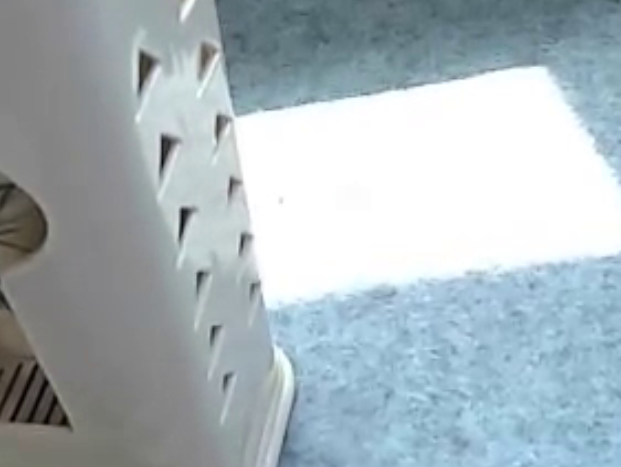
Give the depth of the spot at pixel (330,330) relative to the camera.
Around 28.5 centimetres.
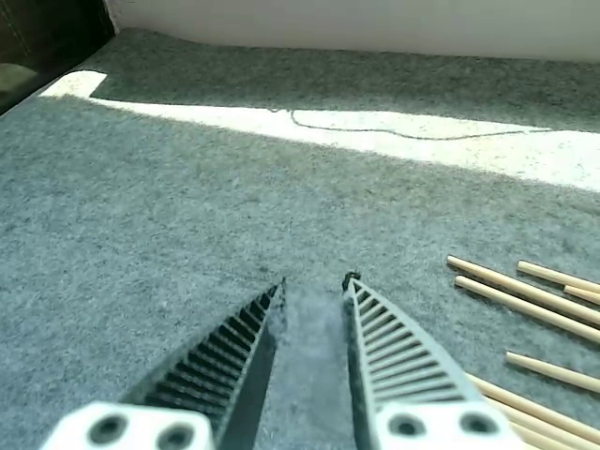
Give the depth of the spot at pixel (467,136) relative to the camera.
Around 32.6 centimetres.
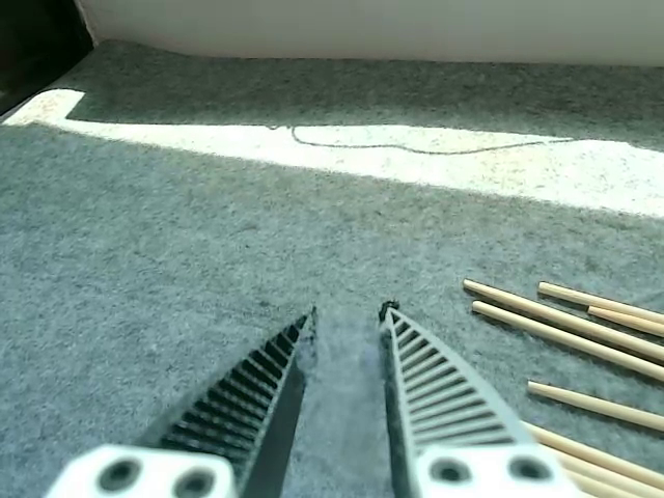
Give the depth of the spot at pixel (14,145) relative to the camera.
Around 41.8 centimetres.
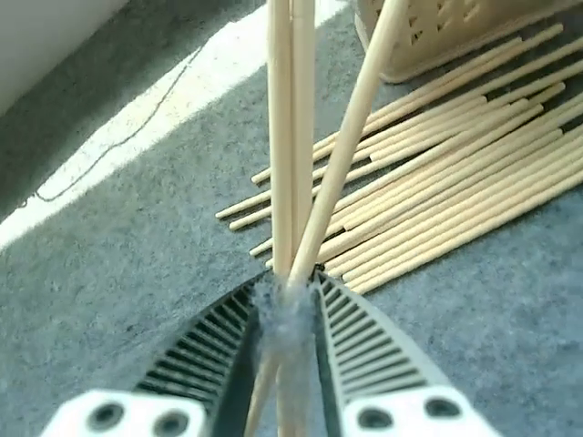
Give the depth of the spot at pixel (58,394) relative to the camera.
Around 31.7 centimetres.
